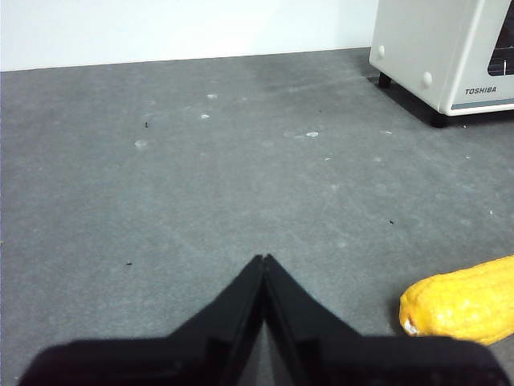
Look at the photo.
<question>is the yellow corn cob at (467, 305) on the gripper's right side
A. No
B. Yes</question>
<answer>B. Yes</answer>
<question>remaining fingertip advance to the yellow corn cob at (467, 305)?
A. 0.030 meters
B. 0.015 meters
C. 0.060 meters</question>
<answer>C. 0.060 meters</answer>
